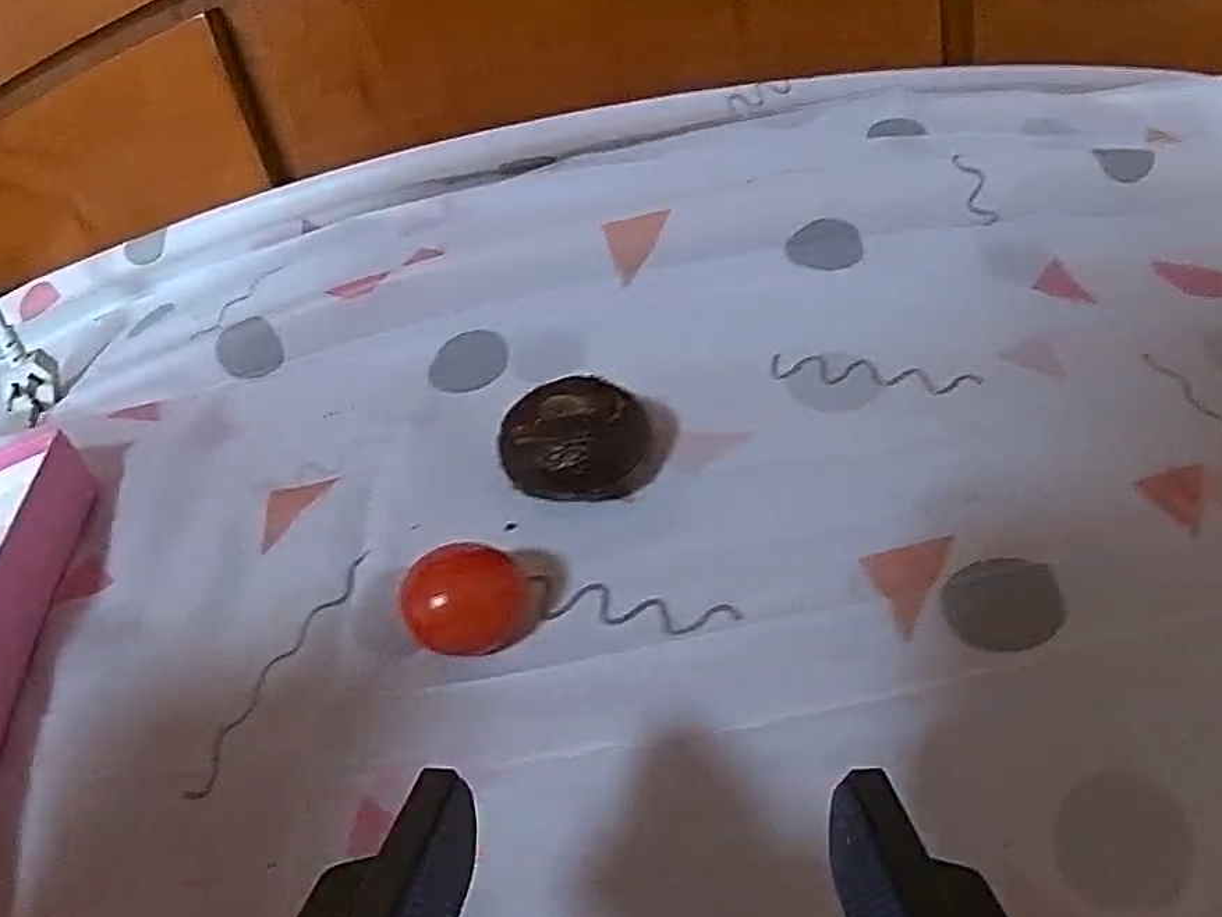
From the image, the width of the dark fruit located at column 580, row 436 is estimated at 0.043 m.
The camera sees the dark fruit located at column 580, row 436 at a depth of 0.231 m.
